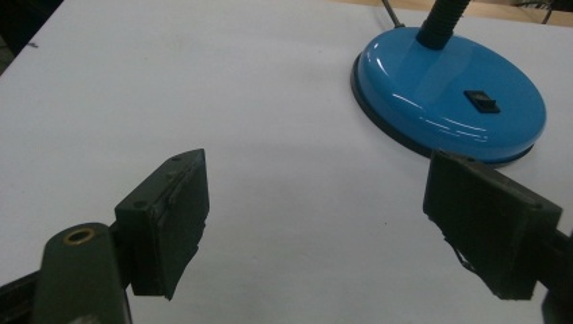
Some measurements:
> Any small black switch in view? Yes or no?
Yes.
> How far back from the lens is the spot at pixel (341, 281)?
5.4 in.
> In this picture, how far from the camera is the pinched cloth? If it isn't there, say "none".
none
